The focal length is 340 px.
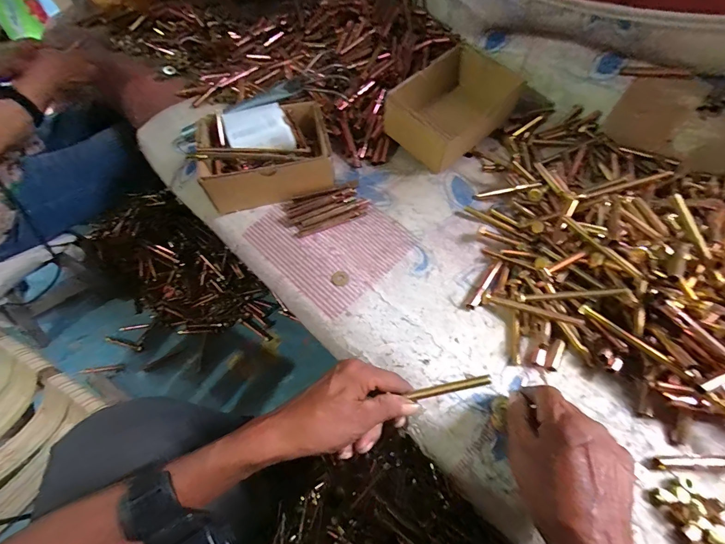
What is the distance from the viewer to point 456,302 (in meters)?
0.430

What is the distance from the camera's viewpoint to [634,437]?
33.6 cm

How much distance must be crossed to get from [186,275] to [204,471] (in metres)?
0.796

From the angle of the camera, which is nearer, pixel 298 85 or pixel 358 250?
pixel 358 250

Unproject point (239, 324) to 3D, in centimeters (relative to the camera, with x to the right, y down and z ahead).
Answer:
(-34.5, 14.7, 95.2)

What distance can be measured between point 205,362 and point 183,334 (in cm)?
10.9

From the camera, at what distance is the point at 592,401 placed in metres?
0.355

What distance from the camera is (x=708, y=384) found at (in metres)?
0.316

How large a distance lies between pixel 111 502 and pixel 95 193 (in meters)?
0.917

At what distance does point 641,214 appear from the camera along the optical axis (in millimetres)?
411

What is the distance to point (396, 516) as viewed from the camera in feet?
1.808

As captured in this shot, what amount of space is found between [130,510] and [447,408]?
0.284 m

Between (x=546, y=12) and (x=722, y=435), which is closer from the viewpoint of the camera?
(x=722, y=435)

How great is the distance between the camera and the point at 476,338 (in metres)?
0.401

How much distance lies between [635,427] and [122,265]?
1.202 m

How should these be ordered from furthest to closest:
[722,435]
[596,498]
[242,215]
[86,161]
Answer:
[86,161], [242,215], [722,435], [596,498]

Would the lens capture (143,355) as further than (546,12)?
Yes

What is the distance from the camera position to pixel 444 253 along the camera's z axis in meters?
0.467

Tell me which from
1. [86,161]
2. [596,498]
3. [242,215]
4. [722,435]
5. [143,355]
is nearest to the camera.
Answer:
[596,498]

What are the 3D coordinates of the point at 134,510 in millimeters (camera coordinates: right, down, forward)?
(-174, 182, 259)

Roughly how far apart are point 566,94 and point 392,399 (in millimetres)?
659

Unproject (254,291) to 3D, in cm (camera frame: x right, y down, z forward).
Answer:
(-31.6, 5.7, 99.4)

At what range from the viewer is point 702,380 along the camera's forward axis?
1.049 feet
